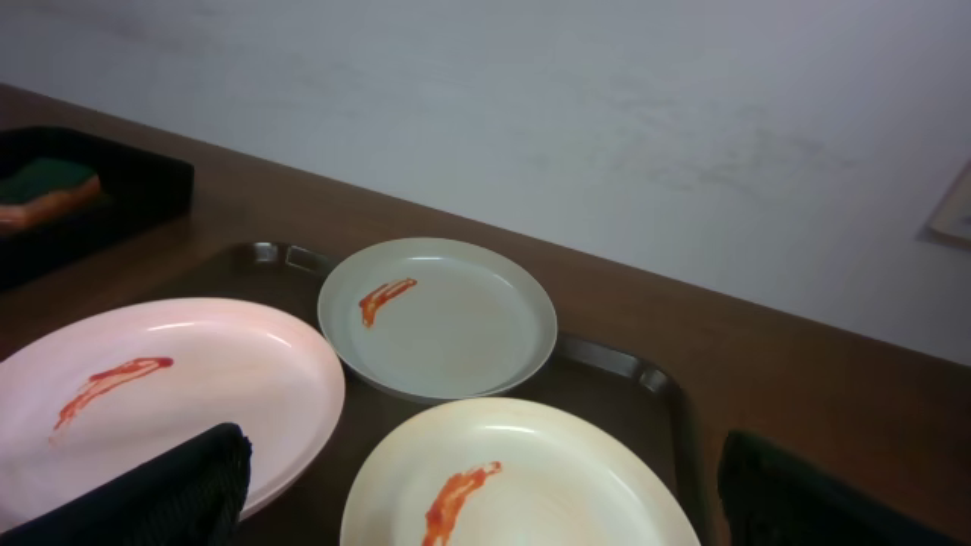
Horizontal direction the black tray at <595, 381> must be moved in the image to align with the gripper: left.
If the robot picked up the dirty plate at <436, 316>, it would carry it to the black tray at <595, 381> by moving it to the right in the frame.
